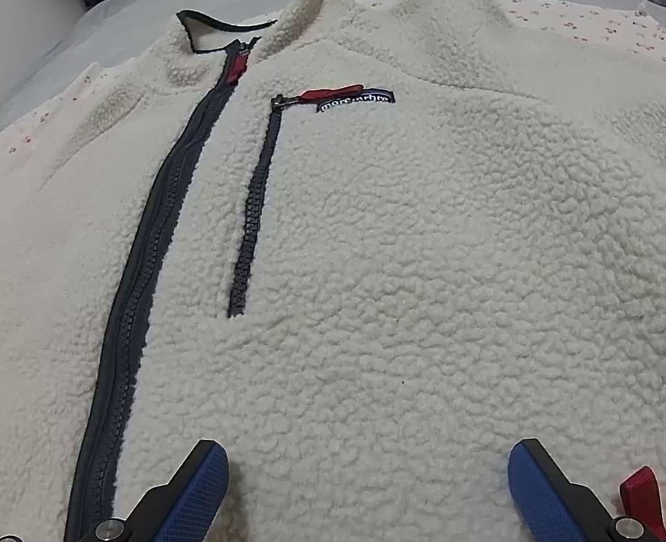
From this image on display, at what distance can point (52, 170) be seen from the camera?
0.26 meters

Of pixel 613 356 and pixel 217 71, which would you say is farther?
pixel 217 71

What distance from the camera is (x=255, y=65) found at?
27.3cm

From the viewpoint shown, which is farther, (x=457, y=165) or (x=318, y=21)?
(x=318, y=21)

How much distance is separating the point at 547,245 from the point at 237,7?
0.57 metres

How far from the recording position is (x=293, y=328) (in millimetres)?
138

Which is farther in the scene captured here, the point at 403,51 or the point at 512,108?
the point at 403,51

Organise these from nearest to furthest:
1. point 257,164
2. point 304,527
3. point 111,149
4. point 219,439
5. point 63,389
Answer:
1. point 304,527
2. point 219,439
3. point 63,389
4. point 257,164
5. point 111,149

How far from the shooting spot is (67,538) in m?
0.11

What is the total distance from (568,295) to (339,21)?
27.1cm

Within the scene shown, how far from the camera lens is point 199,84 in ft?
0.93

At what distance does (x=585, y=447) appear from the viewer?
92mm

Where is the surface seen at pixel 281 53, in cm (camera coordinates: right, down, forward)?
(-4.0, -16.1, 27.2)

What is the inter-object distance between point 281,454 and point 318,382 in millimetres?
25

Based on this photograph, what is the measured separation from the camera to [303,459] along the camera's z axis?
11.0cm

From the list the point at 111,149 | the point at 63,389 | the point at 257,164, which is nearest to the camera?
the point at 63,389

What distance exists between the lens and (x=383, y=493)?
3.92 inches

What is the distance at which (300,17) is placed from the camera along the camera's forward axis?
28.3 centimetres

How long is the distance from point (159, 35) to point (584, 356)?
66.8cm

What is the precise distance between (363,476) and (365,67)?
8.70 inches

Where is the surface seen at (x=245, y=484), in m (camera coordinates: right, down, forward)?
(-0.027, 0.062, 0.109)

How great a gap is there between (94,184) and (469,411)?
0.25 meters

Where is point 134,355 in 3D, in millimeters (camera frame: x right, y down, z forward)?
(-81, 31, 149)
